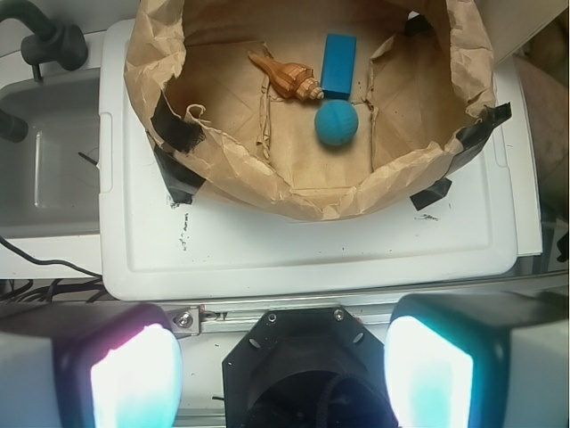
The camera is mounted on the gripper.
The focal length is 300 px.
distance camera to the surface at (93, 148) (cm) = 37.0
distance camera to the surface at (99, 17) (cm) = 31.2
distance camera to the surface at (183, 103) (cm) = 29.2
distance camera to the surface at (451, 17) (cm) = 18.7
